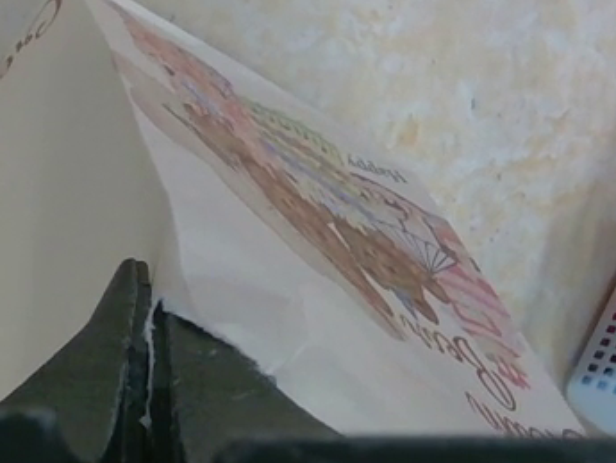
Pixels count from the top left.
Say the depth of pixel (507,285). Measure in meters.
Maybe 0.571 meters.
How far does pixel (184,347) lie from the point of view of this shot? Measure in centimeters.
Estimated at 10.0 centimeters.
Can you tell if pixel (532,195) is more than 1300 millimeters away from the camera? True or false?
False.
